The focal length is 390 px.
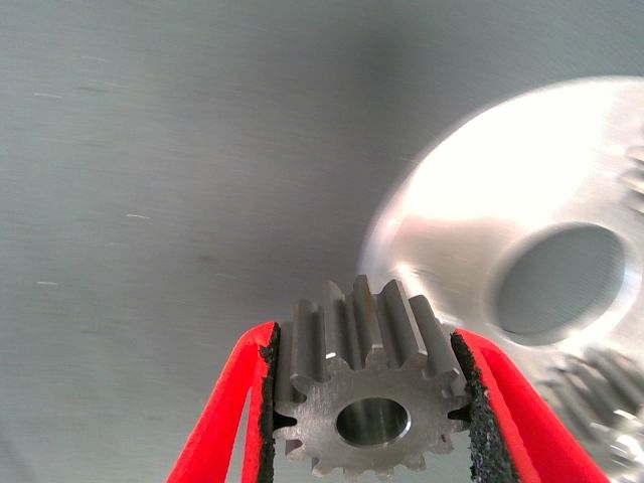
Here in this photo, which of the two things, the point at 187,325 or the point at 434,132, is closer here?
the point at 434,132

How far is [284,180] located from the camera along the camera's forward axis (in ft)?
0.40

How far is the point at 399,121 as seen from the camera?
116mm

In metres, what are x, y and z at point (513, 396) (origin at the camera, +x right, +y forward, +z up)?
(0.035, 0.072, -0.028)

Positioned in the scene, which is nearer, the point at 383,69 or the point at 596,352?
the point at 383,69

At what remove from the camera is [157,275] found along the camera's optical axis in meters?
0.13

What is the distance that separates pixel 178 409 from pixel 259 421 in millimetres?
109

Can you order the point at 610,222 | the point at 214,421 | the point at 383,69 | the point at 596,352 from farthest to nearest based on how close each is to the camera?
the point at 596,352 → the point at 610,222 → the point at 383,69 → the point at 214,421

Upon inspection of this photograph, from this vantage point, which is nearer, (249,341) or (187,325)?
(249,341)

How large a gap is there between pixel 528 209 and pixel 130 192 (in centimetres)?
12.7

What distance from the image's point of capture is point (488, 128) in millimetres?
116

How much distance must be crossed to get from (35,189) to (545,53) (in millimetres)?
156

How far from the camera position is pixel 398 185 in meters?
0.12

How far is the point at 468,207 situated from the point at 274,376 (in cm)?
8.2

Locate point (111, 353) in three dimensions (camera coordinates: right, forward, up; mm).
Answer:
(-81, 144, -40)

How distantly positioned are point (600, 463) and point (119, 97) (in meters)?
0.20

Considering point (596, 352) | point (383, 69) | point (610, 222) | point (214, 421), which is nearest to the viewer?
point (214, 421)

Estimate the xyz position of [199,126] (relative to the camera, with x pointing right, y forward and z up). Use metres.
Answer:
(-0.037, 0.113, 0.034)

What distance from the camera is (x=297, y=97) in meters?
0.11

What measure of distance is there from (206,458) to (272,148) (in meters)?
0.08

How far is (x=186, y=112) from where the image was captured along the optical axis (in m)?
0.11

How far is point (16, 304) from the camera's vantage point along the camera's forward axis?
0.13 meters

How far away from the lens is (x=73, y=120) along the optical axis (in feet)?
0.36
